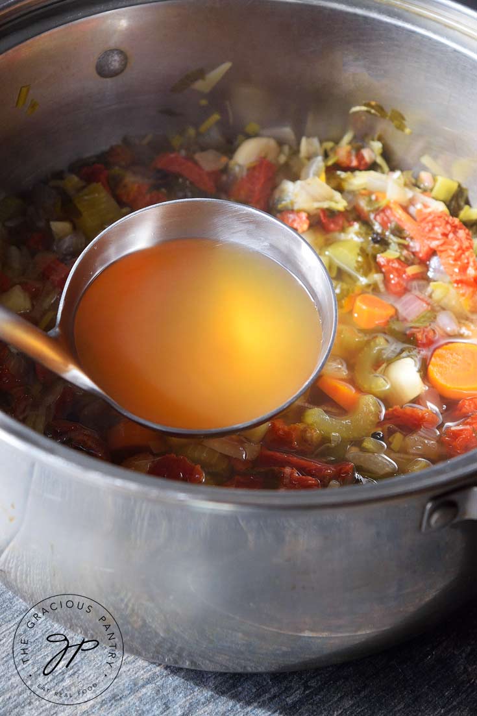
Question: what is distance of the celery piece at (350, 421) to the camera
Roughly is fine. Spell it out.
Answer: Forty-one centimetres

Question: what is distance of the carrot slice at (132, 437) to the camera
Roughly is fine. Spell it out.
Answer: Thirty-nine centimetres

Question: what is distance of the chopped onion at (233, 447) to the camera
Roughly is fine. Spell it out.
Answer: Thirty-nine centimetres

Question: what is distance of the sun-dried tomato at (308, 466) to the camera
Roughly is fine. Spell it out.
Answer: Thirty-nine centimetres

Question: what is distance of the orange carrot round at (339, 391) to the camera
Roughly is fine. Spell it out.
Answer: Forty-two centimetres

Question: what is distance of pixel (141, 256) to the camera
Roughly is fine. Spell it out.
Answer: Forty-three centimetres

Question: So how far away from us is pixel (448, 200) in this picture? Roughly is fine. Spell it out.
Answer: Forty-seven centimetres

